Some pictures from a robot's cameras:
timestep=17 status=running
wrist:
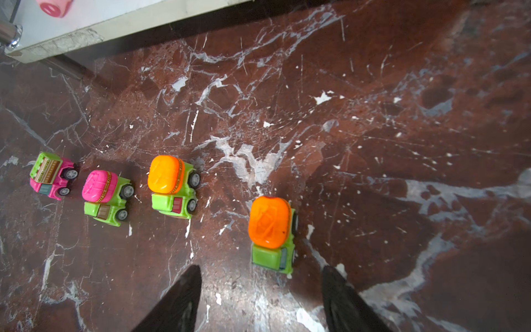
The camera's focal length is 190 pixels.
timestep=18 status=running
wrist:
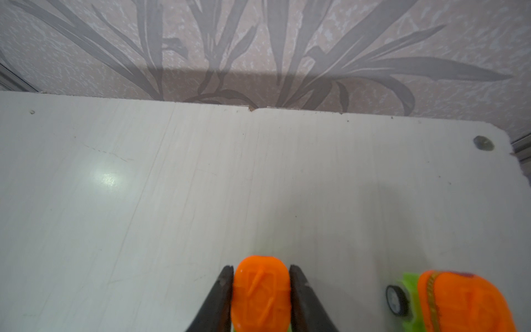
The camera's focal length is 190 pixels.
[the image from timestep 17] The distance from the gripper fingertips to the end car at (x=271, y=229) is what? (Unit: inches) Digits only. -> 1.0
